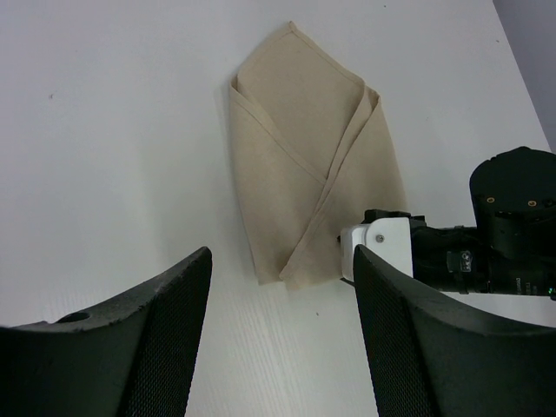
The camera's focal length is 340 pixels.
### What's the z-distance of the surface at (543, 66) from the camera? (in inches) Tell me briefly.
25.9 inches.

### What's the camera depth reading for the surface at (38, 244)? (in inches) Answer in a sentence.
The camera is 11.9 inches from the surface at (38, 244).

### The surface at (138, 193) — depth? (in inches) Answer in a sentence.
The depth is 13.5 inches.

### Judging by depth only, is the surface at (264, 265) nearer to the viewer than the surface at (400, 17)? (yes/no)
yes

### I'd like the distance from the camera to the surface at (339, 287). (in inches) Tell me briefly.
Looks like 16.0 inches.

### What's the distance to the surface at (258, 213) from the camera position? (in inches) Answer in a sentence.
I'd say 15.2 inches.

